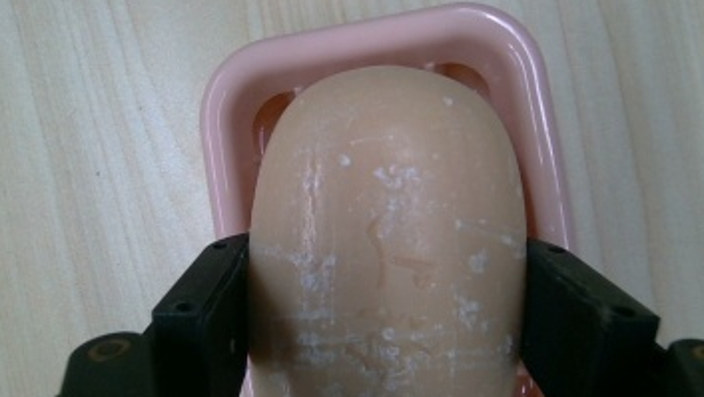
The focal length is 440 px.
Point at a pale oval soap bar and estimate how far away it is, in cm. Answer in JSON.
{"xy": [387, 266], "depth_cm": 7.0}
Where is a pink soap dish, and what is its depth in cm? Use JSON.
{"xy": [461, 40], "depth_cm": 10.4}
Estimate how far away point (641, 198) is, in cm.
13.3
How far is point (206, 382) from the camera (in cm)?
6.5
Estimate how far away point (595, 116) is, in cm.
13.2
